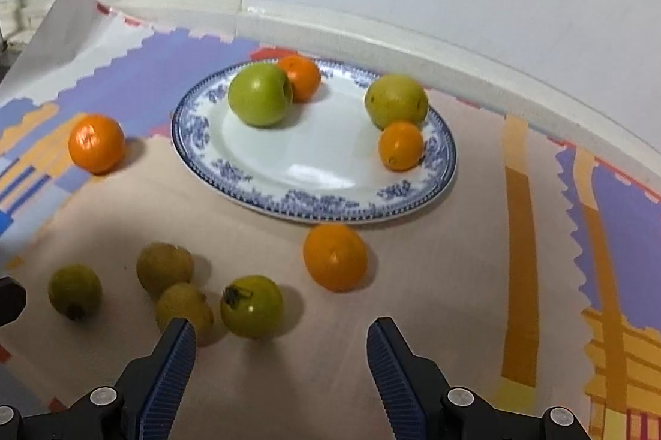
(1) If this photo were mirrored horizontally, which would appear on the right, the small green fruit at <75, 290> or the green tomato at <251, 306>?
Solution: The small green fruit
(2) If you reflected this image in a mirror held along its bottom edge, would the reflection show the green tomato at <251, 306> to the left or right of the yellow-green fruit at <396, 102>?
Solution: Left
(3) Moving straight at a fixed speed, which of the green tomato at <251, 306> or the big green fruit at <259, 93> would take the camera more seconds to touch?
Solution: The big green fruit
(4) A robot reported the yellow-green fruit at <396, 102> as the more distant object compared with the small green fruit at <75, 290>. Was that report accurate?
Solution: Yes
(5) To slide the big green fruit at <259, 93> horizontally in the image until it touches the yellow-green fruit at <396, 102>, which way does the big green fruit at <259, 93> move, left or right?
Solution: Right
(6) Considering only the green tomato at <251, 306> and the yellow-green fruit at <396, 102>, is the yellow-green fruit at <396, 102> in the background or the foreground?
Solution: The background
